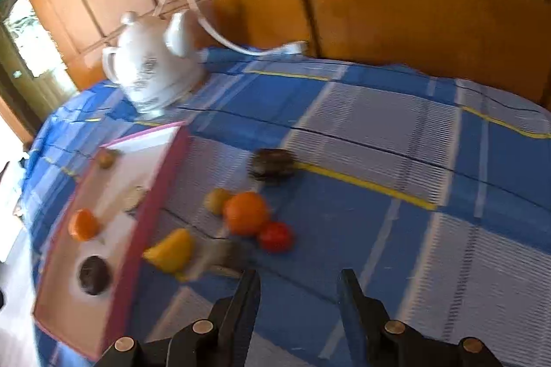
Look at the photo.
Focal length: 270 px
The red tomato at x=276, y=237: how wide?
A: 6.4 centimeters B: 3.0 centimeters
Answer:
B: 3.0 centimeters
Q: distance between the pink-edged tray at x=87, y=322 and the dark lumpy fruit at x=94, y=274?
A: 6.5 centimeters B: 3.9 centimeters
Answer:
A: 6.5 centimeters
